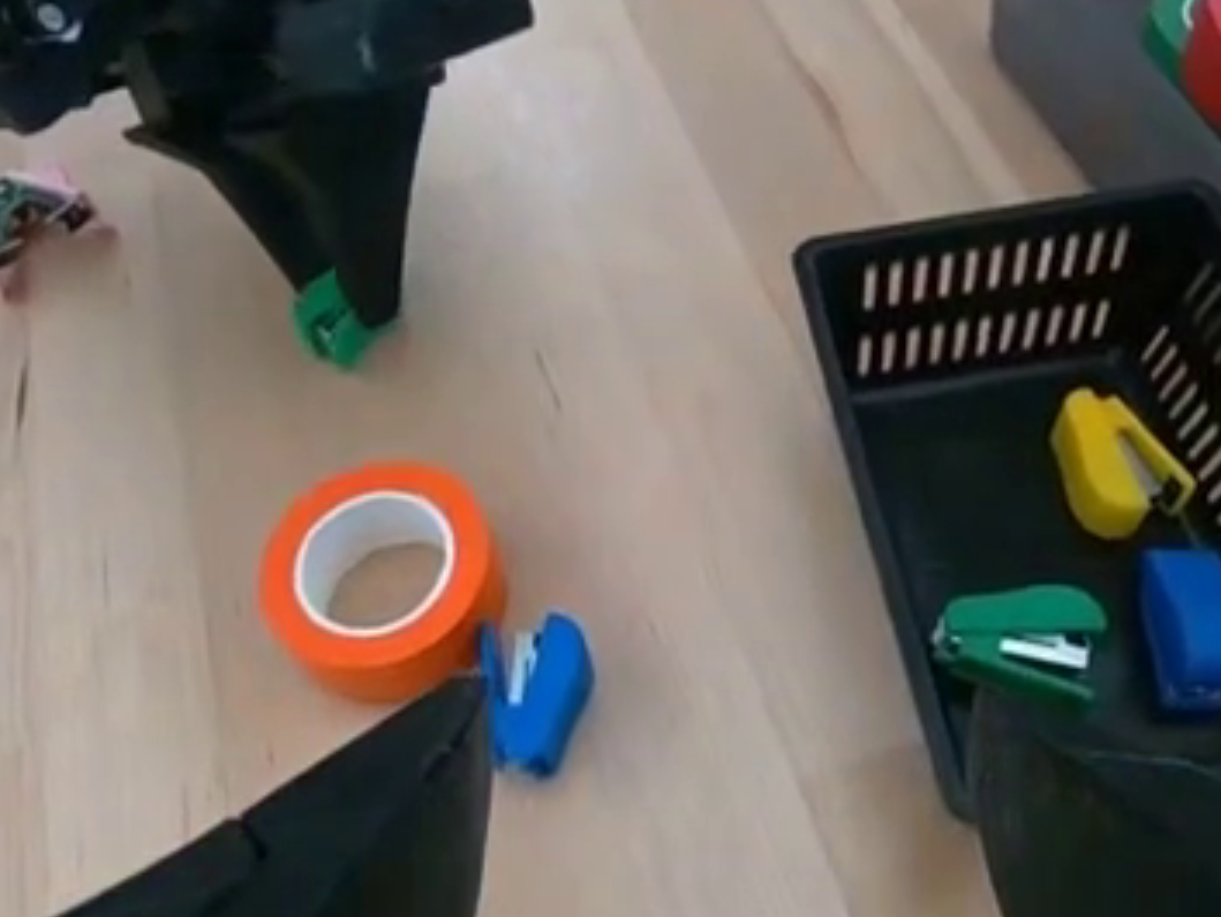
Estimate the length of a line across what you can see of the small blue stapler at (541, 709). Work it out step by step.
True size ≈ 3.6 cm
Opposite edges: (529, 630), (551, 774)
Apparent size = √((551 − 529)² + (774 − 630)²) = 146 px
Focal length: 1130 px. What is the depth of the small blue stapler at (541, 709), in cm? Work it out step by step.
Distance from the camera = focal length × true size / apparent size = 1130 × 3.6 / 146 = 27.9 cm
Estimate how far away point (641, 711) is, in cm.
28.9
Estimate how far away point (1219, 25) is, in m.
0.318
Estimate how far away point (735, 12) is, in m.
0.422
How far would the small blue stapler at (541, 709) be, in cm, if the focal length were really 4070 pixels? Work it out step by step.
Distance from the camera = focal length × true size / apparent size = 4070 × 3.6 / 146 = 100.4 cm
